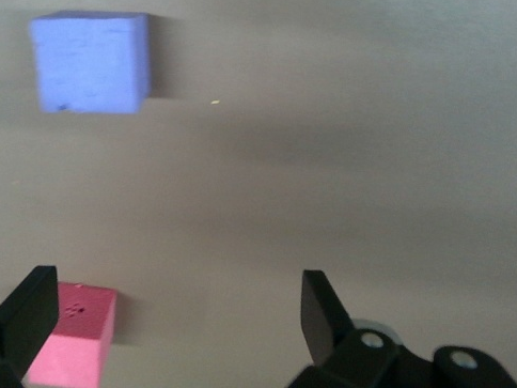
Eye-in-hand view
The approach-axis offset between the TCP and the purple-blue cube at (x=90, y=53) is 99mm.
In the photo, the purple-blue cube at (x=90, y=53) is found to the left of the gripper.
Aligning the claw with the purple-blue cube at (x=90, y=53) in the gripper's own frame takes 61mm left and 104mm up.
